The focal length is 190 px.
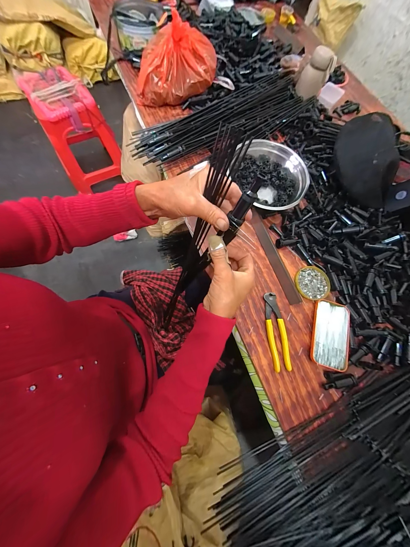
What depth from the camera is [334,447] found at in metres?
0.368

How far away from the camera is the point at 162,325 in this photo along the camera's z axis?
54.3 cm

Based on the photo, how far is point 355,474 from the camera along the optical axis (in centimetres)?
34.7

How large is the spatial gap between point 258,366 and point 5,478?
1.228 feet

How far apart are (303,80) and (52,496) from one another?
40.51 inches

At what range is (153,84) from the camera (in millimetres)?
579

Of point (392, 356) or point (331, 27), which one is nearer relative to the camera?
point (392, 356)

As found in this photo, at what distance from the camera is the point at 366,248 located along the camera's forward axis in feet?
1.586

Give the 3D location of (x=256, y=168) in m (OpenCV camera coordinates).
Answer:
(0.152, -0.310, 0.547)

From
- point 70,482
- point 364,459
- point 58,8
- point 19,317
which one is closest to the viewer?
point 70,482

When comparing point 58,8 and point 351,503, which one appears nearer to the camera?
point 351,503

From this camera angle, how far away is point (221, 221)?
253 mm

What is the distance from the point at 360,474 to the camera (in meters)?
0.347

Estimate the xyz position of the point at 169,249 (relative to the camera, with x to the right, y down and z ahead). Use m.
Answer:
(-0.233, -0.157, 1.219)

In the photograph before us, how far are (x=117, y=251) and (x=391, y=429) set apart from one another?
1.367m

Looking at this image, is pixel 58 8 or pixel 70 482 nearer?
pixel 70 482

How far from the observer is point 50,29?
4.585 feet

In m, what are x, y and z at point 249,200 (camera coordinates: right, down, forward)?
(0.055, -0.090, 0.228)

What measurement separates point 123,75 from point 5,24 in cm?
158.5

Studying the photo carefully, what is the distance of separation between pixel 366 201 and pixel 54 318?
0.738 m

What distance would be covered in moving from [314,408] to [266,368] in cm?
11.9

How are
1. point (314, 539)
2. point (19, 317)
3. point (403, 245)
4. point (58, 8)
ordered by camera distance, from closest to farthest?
point (19, 317)
point (314, 539)
point (403, 245)
point (58, 8)

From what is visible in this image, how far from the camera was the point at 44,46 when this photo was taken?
1412 millimetres
